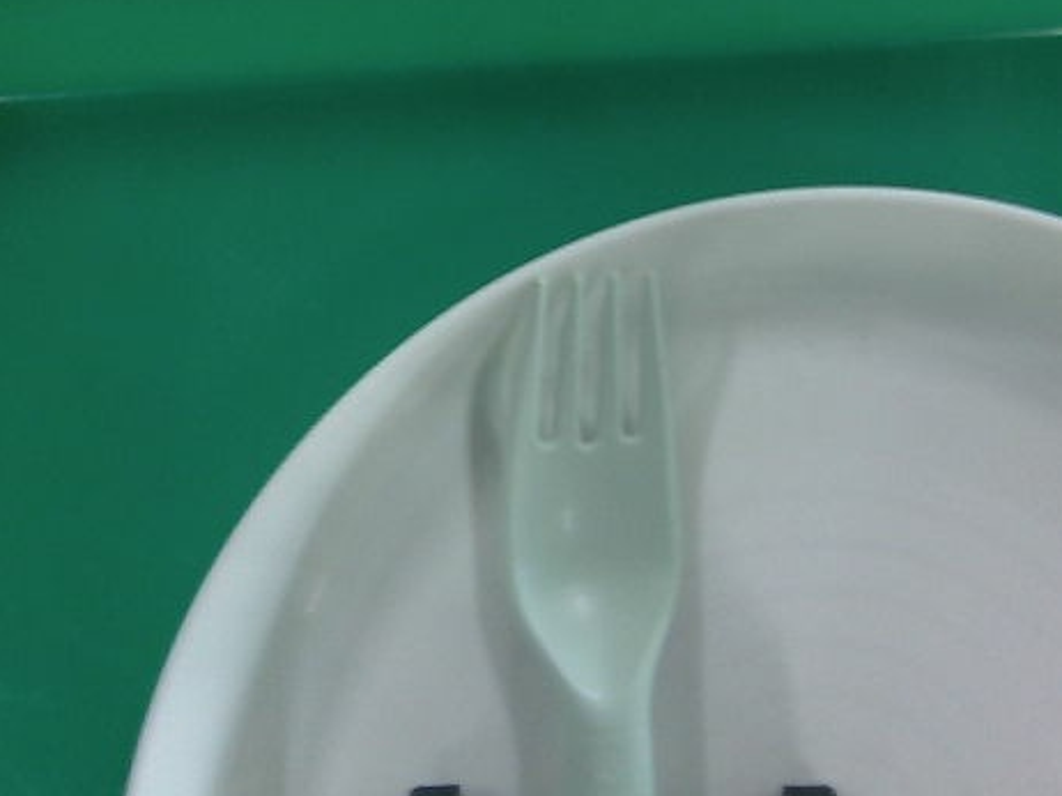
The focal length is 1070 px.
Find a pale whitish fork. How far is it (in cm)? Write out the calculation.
Location: (591, 452)
Edge pixels: (510, 548), (682, 540)
Apparent size = sqrt((682 - 510)^2 + (548 - 540)^2) = 172 px
Real size: about 2.4 cm
Distance = focal length * real size / apparent size = 1070 * 2.4 / 172 = 14.9 cm
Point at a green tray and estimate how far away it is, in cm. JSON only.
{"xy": [178, 123], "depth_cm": 16.3}
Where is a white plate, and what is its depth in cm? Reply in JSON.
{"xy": [980, 433], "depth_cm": 15.3}
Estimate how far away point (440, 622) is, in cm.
15.0
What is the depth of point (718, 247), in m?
0.15
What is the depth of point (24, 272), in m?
0.16
